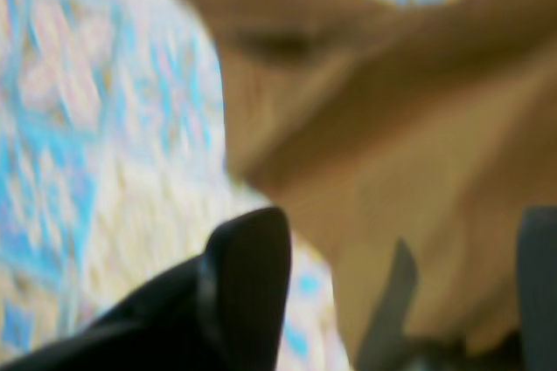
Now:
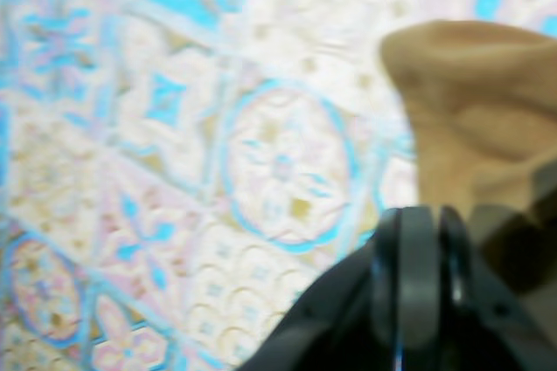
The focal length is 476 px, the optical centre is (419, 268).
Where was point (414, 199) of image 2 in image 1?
out of view
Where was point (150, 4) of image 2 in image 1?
[16, 251]
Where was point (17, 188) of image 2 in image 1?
out of view
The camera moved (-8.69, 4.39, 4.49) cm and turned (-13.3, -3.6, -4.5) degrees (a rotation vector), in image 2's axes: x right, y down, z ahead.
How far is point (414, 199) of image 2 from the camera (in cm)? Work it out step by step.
In image 1: out of view, so can't triangulate
Depth ~ 22.8 cm
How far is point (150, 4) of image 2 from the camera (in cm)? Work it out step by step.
In image 1: (16, 251)
Lens distortion: small
Corrected for the turn = (16, 251) rotated by (13.3, 3.6, 4.5) degrees = (56, 110)
Disparity in y = 110 - 4 = 106 px
Pixels from centre = 110 - 268 = -158 px
Depth = (focal length * move down - pixels from centre * move ahead) / disparity = (476 * 4.39 - (-158) * 4.49) / 106 = (2089.64 - (-709.42)) / 106 = 2799.06 / 106 = 26.4 cm
